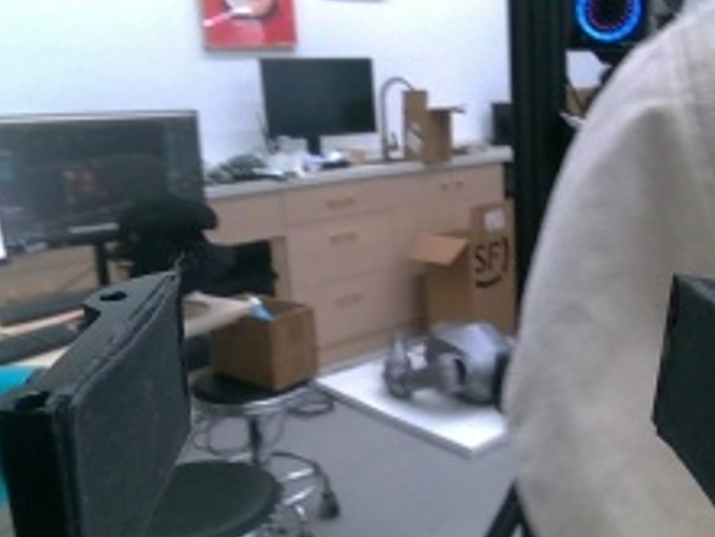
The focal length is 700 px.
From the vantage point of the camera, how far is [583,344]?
0.222 m

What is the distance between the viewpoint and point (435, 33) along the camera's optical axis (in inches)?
153.58

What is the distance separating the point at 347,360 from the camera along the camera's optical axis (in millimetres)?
3184

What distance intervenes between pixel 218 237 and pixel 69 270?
65.4cm

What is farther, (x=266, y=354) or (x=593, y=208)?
(x=266, y=354)

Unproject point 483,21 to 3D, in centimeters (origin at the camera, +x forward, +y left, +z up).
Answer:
(410.1, -73.4, 143.7)

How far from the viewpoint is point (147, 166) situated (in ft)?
5.890

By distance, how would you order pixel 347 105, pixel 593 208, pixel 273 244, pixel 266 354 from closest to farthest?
pixel 593 208 < pixel 266 354 < pixel 273 244 < pixel 347 105

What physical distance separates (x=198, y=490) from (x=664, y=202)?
1.238 metres

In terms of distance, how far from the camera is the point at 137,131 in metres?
1.772

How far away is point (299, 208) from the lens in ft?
9.692

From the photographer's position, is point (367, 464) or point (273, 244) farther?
point (273, 244)

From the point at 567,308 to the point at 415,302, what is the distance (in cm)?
315.0

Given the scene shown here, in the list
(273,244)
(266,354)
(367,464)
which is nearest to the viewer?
(266,354)

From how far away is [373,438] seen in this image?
248.4 cm

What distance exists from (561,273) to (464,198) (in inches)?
130.16

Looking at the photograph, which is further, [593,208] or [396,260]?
[396,260]

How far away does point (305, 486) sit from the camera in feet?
6.876

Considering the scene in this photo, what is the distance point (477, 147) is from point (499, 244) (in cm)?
97.1

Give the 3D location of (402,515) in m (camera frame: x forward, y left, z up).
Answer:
(1.959, -0.128, -0.699)

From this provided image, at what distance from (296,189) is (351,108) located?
0.737 metres

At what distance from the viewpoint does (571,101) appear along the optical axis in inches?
53.87

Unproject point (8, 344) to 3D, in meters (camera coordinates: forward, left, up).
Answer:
(1.436, 0.723, -0.158)
